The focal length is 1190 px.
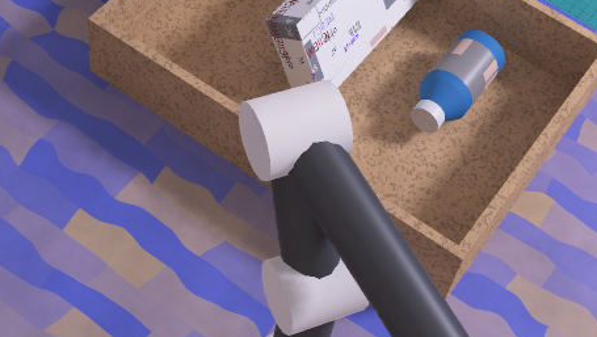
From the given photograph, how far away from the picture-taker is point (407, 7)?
120.1 centimetres

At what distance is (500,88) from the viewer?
3.884ft

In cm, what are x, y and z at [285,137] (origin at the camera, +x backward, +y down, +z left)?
(-75.8, -2.0, 0.8)

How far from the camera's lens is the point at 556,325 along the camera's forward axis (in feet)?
3.423

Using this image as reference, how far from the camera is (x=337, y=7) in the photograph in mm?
1114

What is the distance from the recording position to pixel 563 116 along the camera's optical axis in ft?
3.543

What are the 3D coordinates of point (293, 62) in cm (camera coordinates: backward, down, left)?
(-111.1, -9.9, 0.5)

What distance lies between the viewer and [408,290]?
29.58 inches

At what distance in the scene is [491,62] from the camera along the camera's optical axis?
114.3 centimetres

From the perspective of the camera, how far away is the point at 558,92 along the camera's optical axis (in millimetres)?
1190

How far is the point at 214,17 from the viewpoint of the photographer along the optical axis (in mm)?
1193
